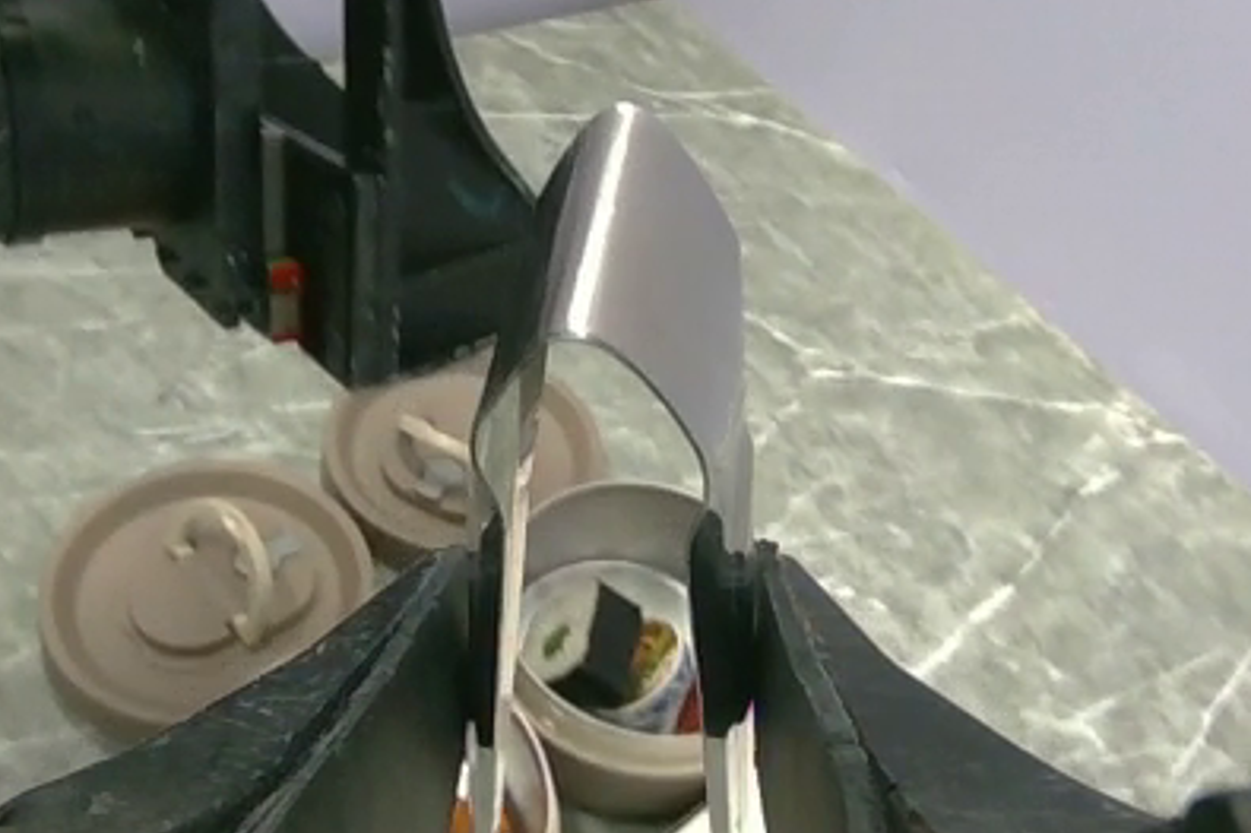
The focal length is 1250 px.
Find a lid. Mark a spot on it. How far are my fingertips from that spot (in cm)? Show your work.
Where the fingertips would meet: at (606, 581), depth ≈ 14.9 cm
Lid: at (201, 574), depth ≈ 44.6 cm
Ahead = object depth - fingertip depth = 44.6 - 14.9 = 29.7 cm
Right of the fingertips ≈ -15.6 cm
Down from the fingertips ≈ 3.5 cm
Distance = √(ahead² + right² + down²) = √(29.7² + (-15.6)² + 3.5²) = 33.7 cm
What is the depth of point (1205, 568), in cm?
58.6
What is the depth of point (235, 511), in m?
0.433
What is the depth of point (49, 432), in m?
0.496
